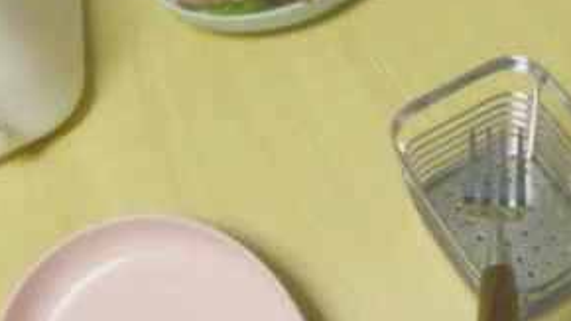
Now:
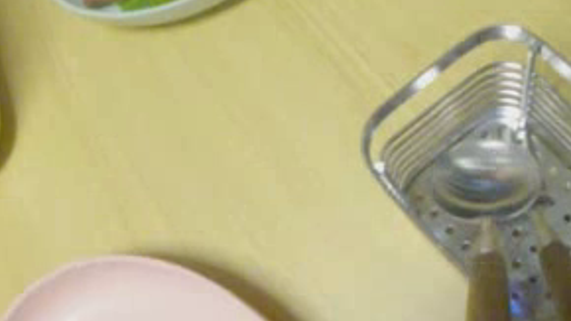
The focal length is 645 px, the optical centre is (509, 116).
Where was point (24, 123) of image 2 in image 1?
[103, 93]
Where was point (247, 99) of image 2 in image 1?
[302, 110]
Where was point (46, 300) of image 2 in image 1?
[86, 245]
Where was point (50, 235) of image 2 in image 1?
[101, 196]
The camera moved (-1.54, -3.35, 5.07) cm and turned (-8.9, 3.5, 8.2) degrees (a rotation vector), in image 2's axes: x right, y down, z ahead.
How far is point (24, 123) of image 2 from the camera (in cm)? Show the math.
In image 1: (103, 93)
Lens distortion: too large to triangulate
Estimated depth ≈ 31.3 cm
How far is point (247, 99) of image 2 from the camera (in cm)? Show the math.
In image 1: (302, 110)
Lens distortion: too large to triangulate
Estimated depth ≈ 33.1 cm
